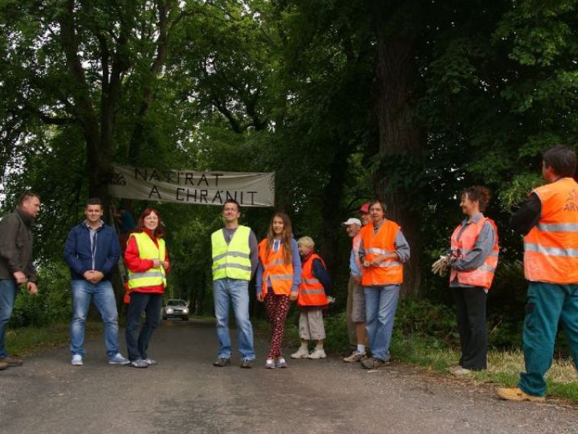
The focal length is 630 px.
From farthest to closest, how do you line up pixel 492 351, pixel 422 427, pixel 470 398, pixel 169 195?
pixel 169 195 > pixel 492 351 > pixel 470 398 > pixel 422 427

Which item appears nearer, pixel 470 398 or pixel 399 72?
pixel 470 398

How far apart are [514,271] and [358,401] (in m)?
8.87

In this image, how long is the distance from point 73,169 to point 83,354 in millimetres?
12172

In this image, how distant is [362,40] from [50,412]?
9597mm

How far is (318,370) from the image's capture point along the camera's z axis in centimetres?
756

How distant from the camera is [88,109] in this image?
52.8ft

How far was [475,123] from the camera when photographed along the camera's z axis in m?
10.6

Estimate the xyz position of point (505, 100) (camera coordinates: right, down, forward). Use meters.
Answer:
(3.45, -1.87, 10.25)

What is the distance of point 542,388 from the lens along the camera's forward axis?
5.36 meters

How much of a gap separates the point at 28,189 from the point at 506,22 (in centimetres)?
1338

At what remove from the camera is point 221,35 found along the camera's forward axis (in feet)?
74.1

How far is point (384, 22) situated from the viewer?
37.1ft

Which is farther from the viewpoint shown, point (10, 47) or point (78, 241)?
point (10, 47)

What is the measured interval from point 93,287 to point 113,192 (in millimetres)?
9963

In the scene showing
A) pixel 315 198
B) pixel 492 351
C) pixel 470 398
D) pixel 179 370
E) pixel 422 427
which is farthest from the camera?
pixel 315 198

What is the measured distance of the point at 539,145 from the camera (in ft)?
30.9

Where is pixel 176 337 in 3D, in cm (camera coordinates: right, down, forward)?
(-251, 269, 1391)

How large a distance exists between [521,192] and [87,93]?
1097 centimetres

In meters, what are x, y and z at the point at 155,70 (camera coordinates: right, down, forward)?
(-4.00, -4.39, 18.70)

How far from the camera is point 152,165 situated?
18.8 metres

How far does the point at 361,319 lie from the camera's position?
875 cm
